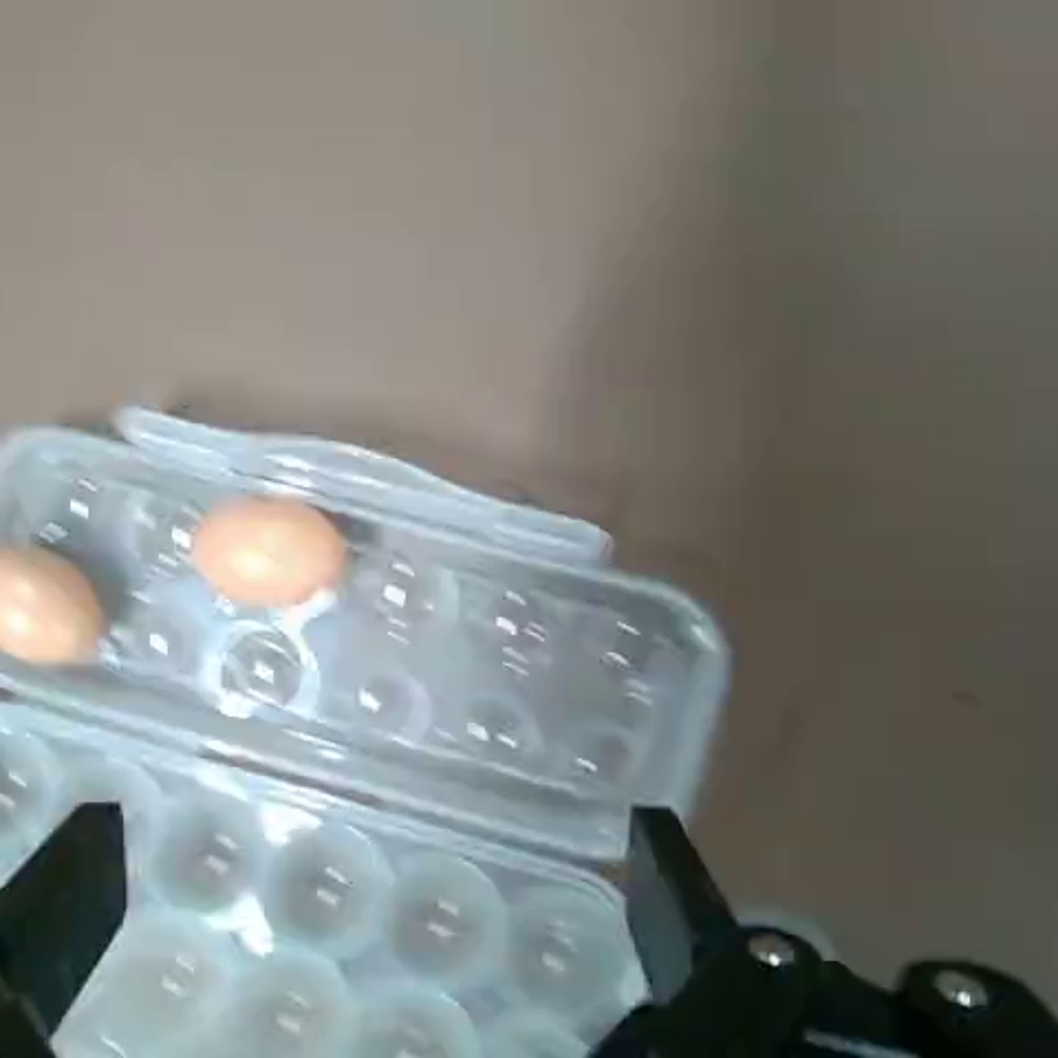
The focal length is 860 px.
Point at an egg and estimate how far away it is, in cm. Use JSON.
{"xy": [270, 552], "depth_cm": 31.9}
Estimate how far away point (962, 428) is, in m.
0.325
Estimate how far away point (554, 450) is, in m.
0.341
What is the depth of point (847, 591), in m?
0.333
